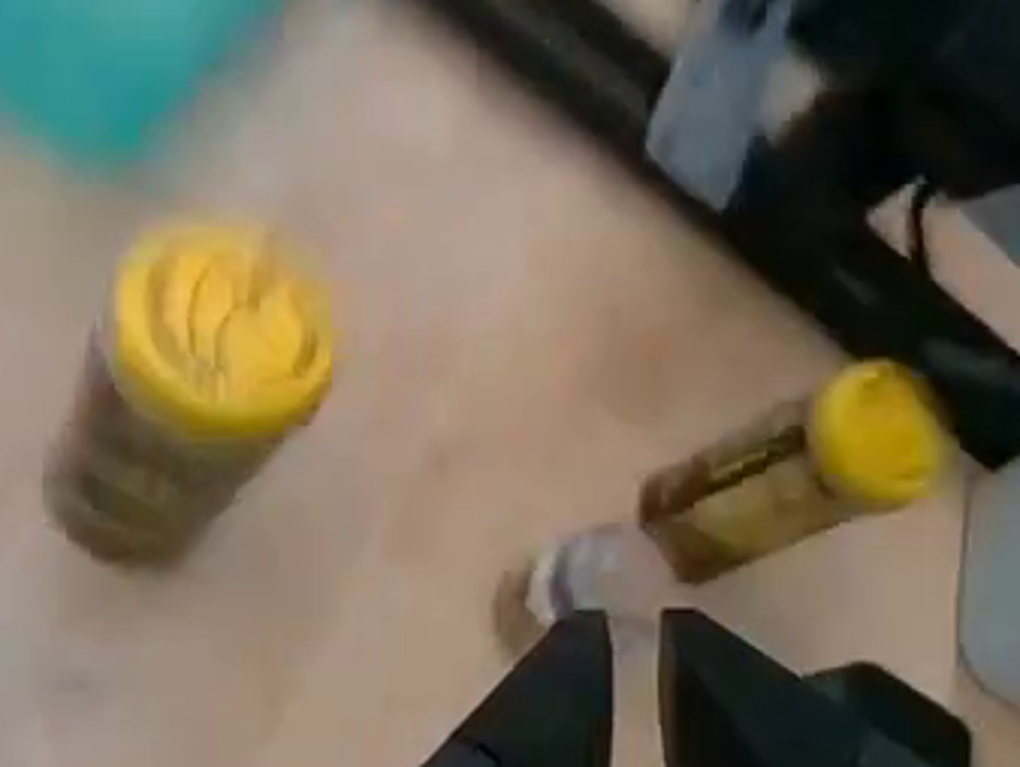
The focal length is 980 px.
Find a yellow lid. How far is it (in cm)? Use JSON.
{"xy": [218, 330], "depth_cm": 20.9}
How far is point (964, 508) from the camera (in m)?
0.505
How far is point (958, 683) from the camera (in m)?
0.455
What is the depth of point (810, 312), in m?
0.488
